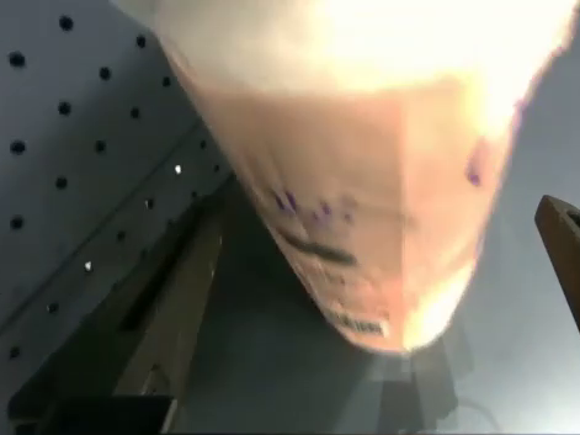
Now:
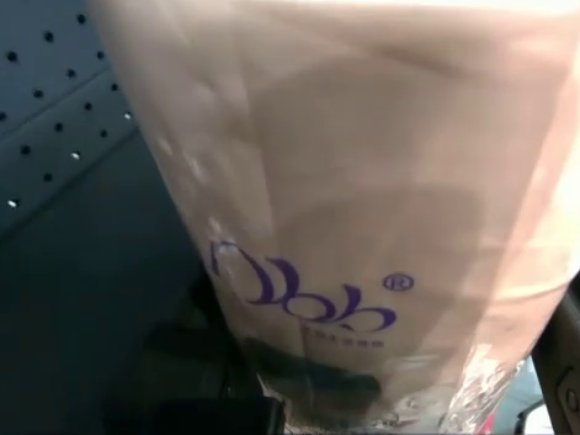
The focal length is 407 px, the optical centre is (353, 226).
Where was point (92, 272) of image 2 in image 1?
[224, 335]
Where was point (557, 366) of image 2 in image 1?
on the gripper
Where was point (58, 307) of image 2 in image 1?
[196, 376]
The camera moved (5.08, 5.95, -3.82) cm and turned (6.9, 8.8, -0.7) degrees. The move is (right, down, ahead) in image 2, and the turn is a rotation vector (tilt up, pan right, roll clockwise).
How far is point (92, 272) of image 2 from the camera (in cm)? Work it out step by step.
In image 1: (224, 335)
Lens distortion: small
Without the rotation = (224, 335) rotated by (-6.9, -8.8, 0.7) degrees = (142, 397)
Parallax in y = 397 - 272 = 125 px
Pixels from centre = 397 - 226 = 171 px
Depth = (focal length * move down - pixels from centre * move ahead) / parallax = (407 * 5.95 - 171 * (-3.82)) / 125 = (2421.65 - (-653.22)) / 125 = 3074.87 / 125 = 24.6 cm
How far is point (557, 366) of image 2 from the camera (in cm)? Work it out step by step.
In image 1: it moves with the camera, so can't triangulate
Estimated depth ~ 8.7 cm
